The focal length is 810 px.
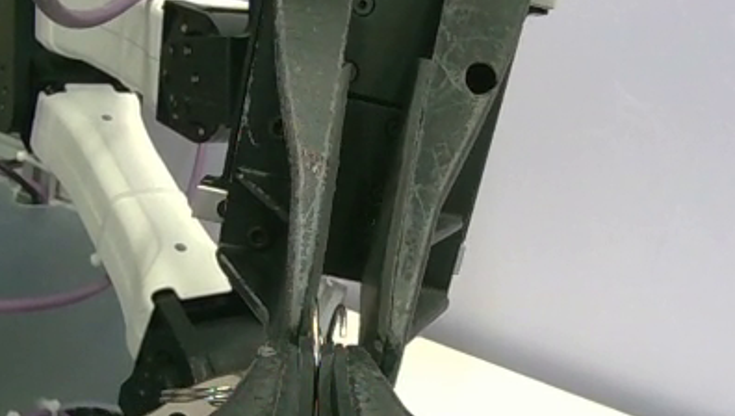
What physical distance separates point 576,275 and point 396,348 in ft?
1.840

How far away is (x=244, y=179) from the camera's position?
0.688 ft

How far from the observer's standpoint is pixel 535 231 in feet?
2.227

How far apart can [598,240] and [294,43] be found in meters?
0.531

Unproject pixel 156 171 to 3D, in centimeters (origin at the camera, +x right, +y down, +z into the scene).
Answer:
(-12.8, -2.2, 48.6)

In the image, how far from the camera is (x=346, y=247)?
8.32 inches

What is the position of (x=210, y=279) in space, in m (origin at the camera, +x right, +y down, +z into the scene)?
(-0.086, 0.040, 0.439)

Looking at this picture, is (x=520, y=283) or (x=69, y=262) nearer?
(x=69, y=262)

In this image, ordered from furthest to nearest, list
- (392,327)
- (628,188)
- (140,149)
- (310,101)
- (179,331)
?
(628,188) → (140,149) → (179,331) → (310,101) → (392,327)

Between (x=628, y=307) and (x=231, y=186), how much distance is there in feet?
1.794

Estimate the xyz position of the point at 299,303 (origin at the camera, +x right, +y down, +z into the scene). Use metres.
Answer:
(-0.013, 0.018, 0.151)

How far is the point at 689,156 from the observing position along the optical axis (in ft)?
2.052

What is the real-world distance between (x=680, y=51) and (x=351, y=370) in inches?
21.04

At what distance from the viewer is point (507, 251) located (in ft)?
2.268

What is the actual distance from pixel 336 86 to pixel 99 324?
0.473 m

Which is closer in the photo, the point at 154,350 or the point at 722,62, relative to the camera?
the point at 154,350

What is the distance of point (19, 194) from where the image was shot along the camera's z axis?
0.715 m

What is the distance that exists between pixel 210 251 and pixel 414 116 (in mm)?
293

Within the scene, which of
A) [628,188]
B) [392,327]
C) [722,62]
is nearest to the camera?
[392,327]

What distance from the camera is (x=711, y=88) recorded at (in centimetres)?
60.1

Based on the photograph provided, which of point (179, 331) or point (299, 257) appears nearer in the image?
point (299, 257)

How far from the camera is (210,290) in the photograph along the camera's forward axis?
433 millimetres

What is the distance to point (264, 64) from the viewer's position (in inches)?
8.41
